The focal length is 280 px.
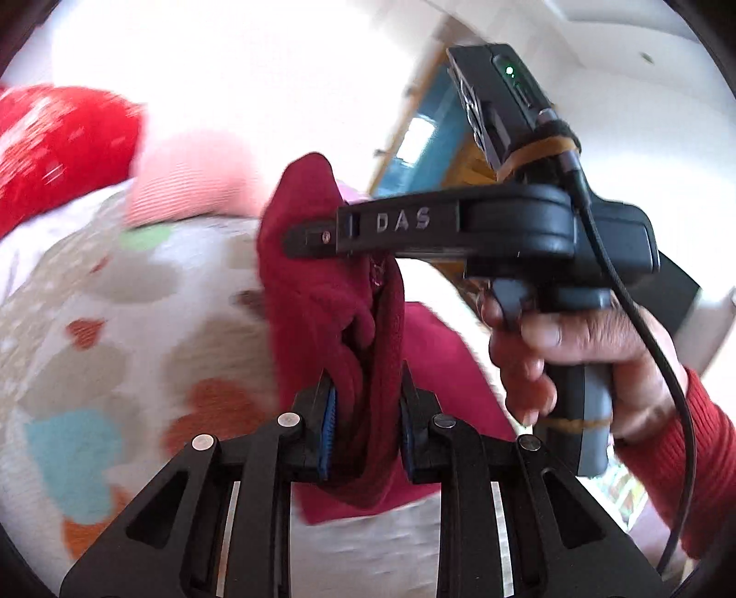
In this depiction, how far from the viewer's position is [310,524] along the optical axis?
145 mm

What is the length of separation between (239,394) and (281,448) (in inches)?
6.55

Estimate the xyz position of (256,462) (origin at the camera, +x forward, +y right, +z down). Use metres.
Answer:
(0.058, -0.027, 0.040)

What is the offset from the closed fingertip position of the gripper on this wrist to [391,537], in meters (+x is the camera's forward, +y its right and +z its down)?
(0.023, 0.020, 0.139)

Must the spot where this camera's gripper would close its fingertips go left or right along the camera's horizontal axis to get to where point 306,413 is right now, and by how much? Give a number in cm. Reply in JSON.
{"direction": "left", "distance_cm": 1.8}

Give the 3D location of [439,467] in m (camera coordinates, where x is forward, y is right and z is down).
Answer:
(0.065, 0.020, 0.045)

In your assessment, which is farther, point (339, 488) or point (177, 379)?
point (177, 379)

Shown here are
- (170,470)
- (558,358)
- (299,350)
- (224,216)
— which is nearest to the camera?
(170,470)

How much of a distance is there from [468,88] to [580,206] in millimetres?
69

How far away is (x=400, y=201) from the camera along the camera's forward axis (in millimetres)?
87

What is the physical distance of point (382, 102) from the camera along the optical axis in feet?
5.583

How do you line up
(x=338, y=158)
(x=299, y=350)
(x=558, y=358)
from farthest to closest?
(x=338, y=158)
(x=299, y=350)
(x=558, y=358)

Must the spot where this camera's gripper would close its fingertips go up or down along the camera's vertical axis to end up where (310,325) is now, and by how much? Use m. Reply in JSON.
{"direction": "up", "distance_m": 0.024}

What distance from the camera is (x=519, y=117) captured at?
0.081 metres

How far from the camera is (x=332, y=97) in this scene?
1562mm

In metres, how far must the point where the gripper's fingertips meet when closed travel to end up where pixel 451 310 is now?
0.437

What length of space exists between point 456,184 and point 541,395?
3190mm

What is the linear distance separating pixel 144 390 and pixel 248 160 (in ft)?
1.271

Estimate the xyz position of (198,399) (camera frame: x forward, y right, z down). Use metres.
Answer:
(0.186, -0.130, 0.077)

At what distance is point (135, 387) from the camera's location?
0.162 m

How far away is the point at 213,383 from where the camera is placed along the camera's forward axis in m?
0.205

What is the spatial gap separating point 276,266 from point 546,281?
0.128m

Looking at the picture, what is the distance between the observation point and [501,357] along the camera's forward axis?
0.392 ft

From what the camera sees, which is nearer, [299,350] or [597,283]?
[597,283]

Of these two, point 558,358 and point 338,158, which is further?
point 338,158

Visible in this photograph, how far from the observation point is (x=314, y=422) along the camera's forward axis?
3.15 inches

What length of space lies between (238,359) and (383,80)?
2137 mm
